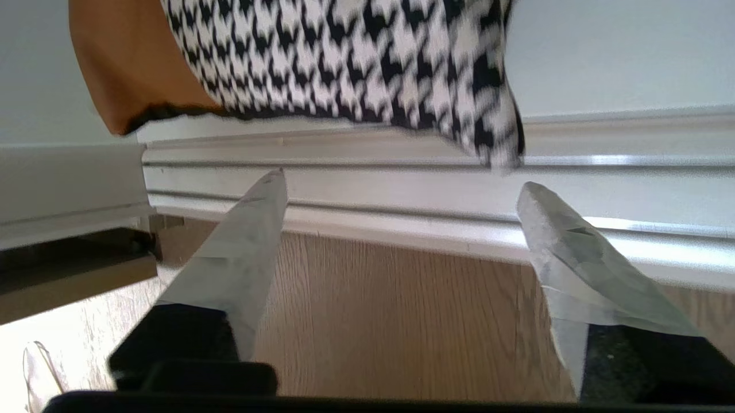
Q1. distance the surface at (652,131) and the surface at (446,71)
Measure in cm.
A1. approx. 15.4 centimetres

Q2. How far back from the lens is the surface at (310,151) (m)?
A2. approx. 0.352 metres

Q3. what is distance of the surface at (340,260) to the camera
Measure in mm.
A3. approx. 442 millimetres

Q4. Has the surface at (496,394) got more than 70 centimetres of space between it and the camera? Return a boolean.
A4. false

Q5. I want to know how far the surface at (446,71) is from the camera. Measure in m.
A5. approx. 0.142 metres

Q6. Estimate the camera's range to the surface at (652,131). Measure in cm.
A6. approx. 21.4 centimetres

